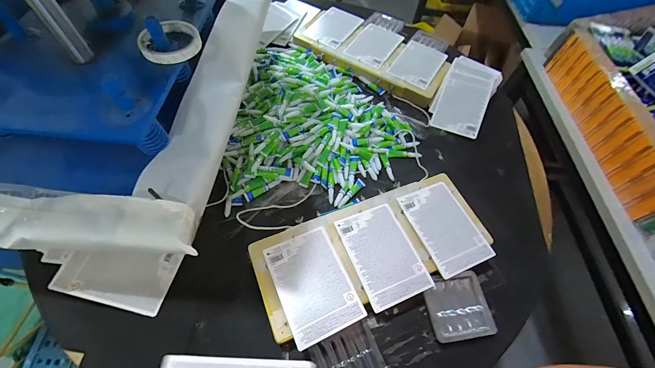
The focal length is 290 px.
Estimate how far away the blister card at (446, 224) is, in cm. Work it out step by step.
Edge pixels: (422, 188), (470, 268)
Real size ≈ 17.6 cm
Size in the image = √((470 − 422)² + (268 − 188)²) = 93 px
Distance = focal length × real size ÷ size in the image = 290 × 17.6 ÷ 93 = 54.9 cm
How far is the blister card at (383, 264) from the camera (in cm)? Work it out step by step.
Edge pixels: (363, 211), (406, 299)
Real size ≈ 17.5 cm
Size in the image = √((406 − 363)² + (299 − 211)²) = 98 px
Distance = focal length × real size ÷ size in the image = 290 × 17.5 ÷ 98 = 51.8 cm
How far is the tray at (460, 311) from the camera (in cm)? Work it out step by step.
Edge pixels: (459, 273), (481, 337)
Real size ≈ 11.6 cm
Size in the image = √((481 − 459)² + (337 − 273)²) = 68 px
Distance = focal length × real size ÷ size in the image = 290 × 11.6 ÷ 68 = 49.5 cm
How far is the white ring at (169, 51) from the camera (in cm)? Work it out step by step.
Edge pixels: (136, 42), (202, 42)
Real size ≈ 10.4 cm
Size in the image = 202 − 136 = 66 px
Distance = focal length × real size ÷ size in the image = 290 × 10.4 ÷ 66 = 45.7 cm
